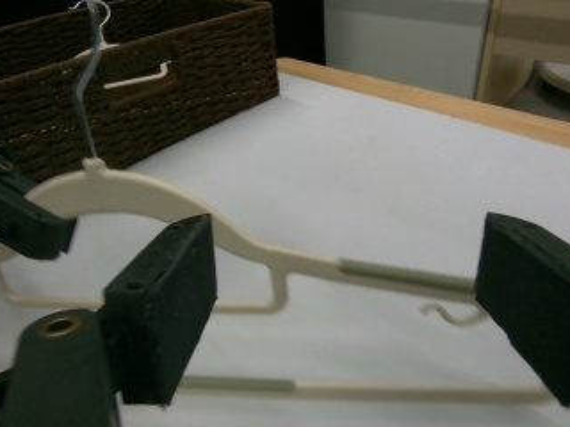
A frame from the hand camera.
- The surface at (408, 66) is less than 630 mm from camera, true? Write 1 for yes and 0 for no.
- 0
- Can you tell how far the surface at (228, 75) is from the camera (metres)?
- 0.483 m
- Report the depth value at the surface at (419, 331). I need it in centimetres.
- 23.9 cm
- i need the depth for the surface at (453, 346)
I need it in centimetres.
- 22.8 cm
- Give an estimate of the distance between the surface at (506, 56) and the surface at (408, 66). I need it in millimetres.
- 367 mm
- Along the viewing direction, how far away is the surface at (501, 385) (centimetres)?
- 20.5 cm
